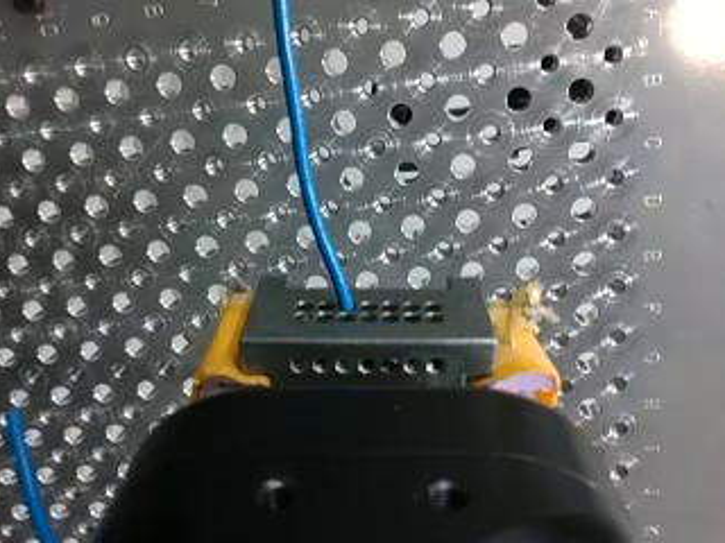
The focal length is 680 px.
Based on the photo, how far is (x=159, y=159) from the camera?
250 mm

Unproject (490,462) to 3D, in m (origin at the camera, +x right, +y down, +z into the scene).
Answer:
(0.015, 0.022, 0.078)

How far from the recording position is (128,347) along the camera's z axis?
0.923 feet

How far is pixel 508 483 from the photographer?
0.07 meters

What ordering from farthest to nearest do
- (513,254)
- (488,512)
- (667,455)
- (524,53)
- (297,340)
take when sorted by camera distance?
1. (667,455)
2. (513,254)
3. (524,53)
4. (297,340)
5. (488,512)

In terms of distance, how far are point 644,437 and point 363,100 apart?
16.8 cm

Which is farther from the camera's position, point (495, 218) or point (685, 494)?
point (685, 494)

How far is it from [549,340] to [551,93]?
0.09 metres

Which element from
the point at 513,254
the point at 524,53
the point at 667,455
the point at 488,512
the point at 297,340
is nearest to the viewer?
the point at 488,512

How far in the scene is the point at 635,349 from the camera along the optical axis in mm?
253

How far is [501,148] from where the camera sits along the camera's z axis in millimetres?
233

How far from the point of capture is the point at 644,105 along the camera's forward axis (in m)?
0.22

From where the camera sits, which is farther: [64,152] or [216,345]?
[64,152]

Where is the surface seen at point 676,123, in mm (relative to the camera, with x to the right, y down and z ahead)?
(103, -49, 224)

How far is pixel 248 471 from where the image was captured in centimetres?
7.8

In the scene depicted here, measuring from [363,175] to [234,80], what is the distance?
0.06m

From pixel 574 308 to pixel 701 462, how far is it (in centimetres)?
8.3

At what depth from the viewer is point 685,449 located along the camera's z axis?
0.865ft

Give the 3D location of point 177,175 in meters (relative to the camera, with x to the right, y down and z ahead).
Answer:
(-0.068, -0.036, 0.251)

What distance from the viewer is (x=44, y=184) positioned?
261mm

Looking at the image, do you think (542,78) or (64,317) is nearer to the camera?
(542,78)

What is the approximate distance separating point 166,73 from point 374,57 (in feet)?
0.24
